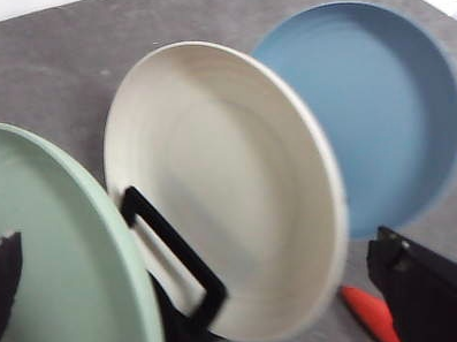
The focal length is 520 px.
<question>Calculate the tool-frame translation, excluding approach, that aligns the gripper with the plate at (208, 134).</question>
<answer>0.7 cm right; 4.9 cm down</answer>
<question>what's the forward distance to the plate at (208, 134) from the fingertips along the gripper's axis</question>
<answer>22.3 cm</answer>
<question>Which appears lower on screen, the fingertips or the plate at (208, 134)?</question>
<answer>the fingertips</answer>
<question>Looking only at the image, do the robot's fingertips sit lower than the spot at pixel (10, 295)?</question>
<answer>no</answer>
